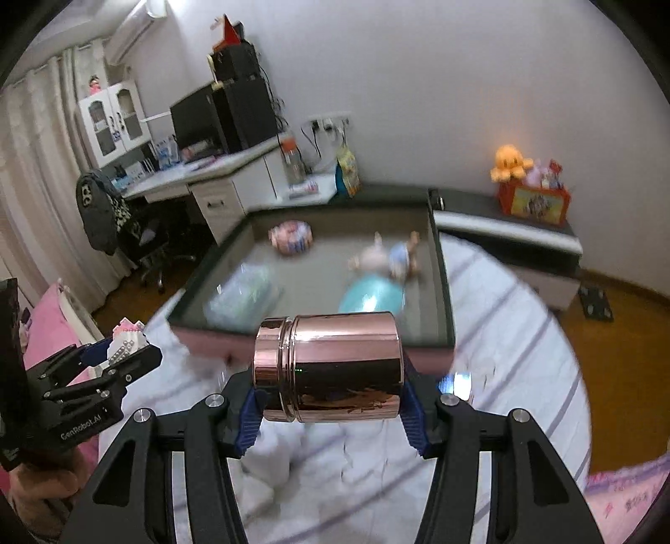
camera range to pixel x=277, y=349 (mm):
96
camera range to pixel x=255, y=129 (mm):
1071
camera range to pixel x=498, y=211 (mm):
918
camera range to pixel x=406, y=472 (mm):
149
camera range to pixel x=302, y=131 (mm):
1220
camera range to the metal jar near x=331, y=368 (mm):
90
